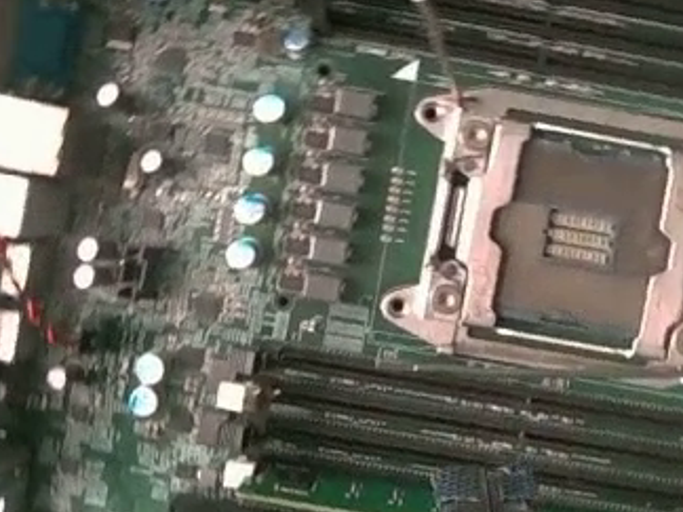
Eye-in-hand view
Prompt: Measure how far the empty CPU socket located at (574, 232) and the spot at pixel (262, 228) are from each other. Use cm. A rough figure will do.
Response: 9

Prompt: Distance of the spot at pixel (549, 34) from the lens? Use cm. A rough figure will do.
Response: 23

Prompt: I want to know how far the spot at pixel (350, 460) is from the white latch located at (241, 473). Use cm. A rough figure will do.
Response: 3

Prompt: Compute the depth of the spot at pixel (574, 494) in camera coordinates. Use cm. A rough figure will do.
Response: 23

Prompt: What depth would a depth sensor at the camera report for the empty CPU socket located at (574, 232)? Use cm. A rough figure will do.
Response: 23

